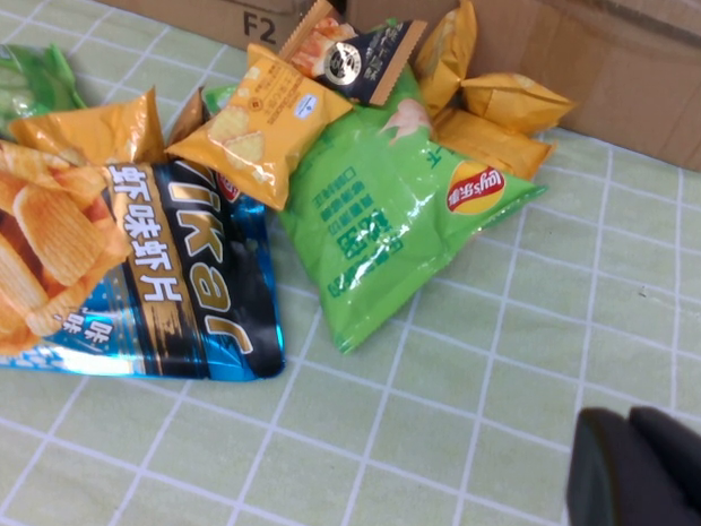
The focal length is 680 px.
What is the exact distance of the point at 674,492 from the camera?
0.09 metres

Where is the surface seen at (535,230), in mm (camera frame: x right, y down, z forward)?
(117, -21, 434)

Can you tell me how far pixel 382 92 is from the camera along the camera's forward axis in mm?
373

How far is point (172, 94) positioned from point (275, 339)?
0.22m

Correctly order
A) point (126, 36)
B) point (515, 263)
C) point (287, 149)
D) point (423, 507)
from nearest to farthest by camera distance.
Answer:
point (423, 507)
point (287, 149)
point (515, 263)
point (126, 36)

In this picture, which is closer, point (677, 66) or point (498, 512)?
point (498, 512)

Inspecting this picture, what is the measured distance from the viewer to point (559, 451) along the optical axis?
343mm

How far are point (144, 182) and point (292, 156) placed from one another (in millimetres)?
78

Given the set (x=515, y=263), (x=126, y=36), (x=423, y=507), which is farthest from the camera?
(x=126, y=36)

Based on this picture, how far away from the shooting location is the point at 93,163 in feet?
1.21

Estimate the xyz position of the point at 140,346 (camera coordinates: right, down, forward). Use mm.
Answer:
(-104, 41, 339)

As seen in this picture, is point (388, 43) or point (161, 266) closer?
point (161, 266)

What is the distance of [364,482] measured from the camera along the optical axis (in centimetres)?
32.5

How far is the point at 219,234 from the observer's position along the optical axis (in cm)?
37.2

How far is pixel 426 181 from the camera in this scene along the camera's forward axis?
1.158 feet

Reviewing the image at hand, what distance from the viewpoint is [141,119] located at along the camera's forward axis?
374mm

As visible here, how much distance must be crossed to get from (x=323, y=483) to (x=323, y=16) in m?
0.27

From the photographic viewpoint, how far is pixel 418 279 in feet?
1.21

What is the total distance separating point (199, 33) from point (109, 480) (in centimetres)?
34.2

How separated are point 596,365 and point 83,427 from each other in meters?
0.27

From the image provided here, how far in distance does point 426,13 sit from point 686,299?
0.810ft

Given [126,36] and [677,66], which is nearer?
[677,66]

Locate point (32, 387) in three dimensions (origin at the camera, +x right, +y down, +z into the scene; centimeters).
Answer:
(-15.7, 6.2, 34.1)
